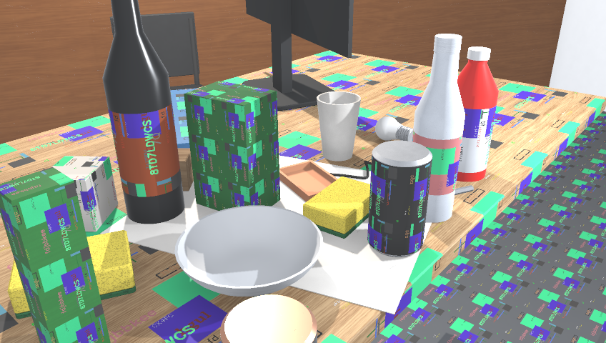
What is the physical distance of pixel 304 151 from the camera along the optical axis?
2.878 ft

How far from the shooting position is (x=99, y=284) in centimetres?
52.7

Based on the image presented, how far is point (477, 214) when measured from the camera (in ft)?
2.25

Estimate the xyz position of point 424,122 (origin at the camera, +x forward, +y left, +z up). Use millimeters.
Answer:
(617, -145, 58)

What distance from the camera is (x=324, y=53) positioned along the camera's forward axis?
1.52 metres

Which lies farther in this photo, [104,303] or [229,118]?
[229,118]

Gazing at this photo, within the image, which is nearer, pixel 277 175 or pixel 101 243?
pixel 101 243

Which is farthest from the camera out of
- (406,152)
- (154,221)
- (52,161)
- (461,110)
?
(52,161)

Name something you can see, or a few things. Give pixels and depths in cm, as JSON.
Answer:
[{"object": "bowl", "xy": [249, 249], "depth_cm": 60.7}, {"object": "bottle", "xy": [441, 126], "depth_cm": 60.8}, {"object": "bulb", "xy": [392, 130], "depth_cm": 88.9}, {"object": "tray", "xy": [306, 179], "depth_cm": 77.5}]

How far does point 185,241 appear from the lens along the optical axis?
0.57 metres

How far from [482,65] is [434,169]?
18.8 centimetres

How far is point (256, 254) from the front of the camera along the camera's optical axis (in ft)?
1.97

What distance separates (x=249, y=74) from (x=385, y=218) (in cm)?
83.8

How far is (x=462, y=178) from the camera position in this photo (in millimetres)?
769

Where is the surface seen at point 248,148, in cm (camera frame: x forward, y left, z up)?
(62.9, 6.7, 2.7)

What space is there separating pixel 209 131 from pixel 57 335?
298 mm

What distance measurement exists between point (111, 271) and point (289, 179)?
11.79 inches

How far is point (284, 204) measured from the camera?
712mm
